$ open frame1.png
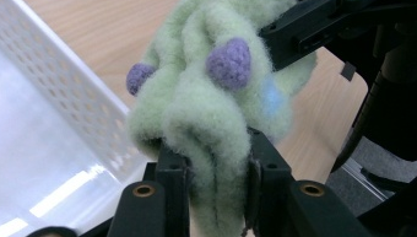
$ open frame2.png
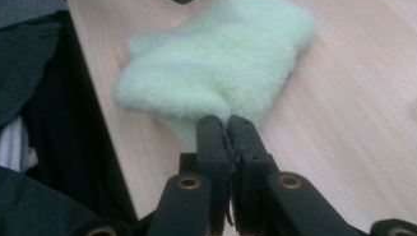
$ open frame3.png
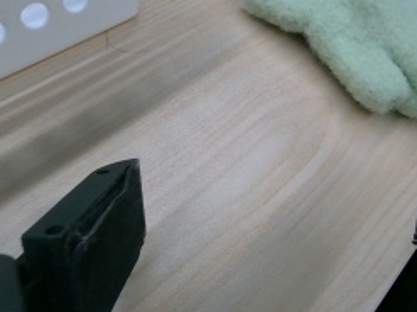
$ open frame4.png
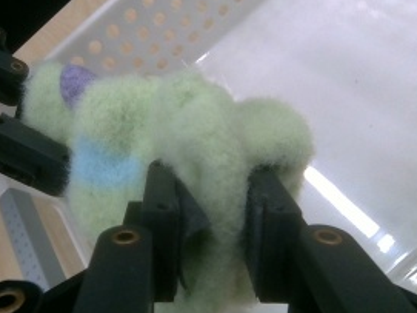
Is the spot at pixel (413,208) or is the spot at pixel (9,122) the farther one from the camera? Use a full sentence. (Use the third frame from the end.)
Given the spot at pixel (413,208) and the spot at pixel (9,122), the farther one from the lens is the spot at pixel (9,122).
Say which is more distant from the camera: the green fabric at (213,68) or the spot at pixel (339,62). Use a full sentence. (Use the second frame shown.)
Of the pair the green fabric at (213,68) and the spot at pixel (339,62), the one farther out is the spot at pixel (339,62).
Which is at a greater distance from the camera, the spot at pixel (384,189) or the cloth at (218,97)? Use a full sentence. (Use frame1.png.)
Depth comparison of the spot at pixel (384,189) and the cloth at (218,97): the farther is the spot at pixel (384,189).
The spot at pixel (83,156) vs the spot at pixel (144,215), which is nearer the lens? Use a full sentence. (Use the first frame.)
Comparing the spot at pixel (83,156) with the spot at pixel (144,215), the nearer to the camera is the spot at pixel (144,215).
